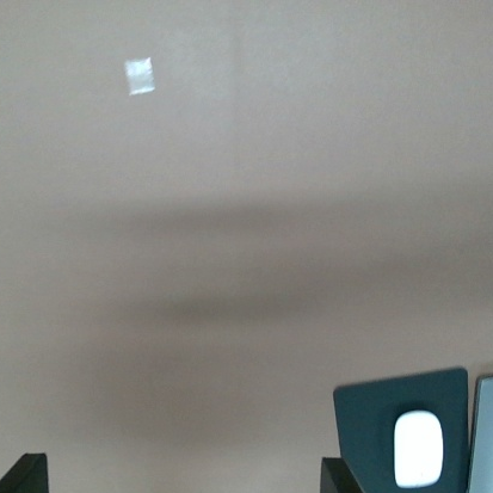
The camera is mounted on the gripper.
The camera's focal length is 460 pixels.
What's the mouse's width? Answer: About 2.4 inches.
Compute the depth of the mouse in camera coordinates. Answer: About 22.6 inches.
